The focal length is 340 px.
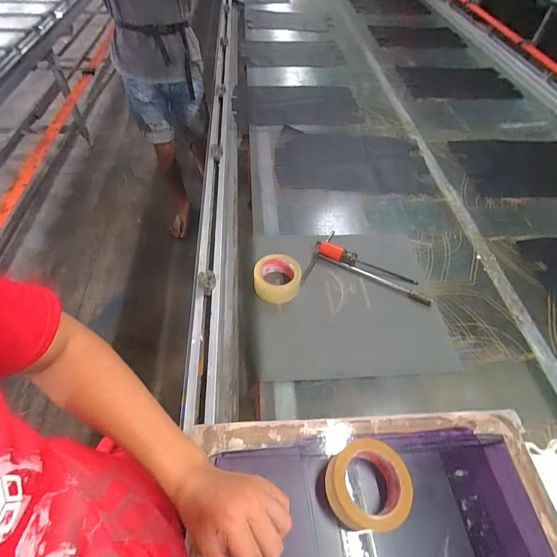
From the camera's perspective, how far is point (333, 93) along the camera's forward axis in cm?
134.4

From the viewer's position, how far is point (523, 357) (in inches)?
26.52

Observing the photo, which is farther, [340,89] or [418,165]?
[340,89]

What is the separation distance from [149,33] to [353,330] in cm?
124.4

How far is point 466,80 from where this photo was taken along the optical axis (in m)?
1.413

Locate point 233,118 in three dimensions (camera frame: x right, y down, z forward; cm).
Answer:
(-16.0, -57.1, 120.6)

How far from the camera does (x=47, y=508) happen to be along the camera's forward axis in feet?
0.780

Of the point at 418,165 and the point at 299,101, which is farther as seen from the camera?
the point at 299,101

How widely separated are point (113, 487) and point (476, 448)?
1.740 ft

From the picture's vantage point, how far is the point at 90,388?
37.2 cm

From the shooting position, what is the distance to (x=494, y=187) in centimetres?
102.2

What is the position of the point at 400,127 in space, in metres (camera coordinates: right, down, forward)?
(0.429, -0.531, 1.189)

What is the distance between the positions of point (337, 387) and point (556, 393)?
408 mm

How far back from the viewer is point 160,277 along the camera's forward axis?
1.812 metres

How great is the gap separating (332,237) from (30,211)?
175.6 centimetres

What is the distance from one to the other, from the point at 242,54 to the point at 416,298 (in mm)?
1370

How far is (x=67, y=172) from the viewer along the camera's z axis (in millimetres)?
1960

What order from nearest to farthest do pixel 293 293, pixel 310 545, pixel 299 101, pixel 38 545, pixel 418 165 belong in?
pixel 38 545 < pixel 310 545 < pixel 293 293 < pixel 418 165 < pixel 299 101

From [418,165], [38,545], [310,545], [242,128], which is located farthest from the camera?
[242,128]

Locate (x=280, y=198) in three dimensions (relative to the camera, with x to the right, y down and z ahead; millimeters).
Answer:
(5, -230, 973)

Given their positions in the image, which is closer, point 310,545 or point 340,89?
point 310,545

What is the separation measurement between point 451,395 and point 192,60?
1.426 meters

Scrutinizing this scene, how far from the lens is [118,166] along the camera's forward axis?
200.2cm
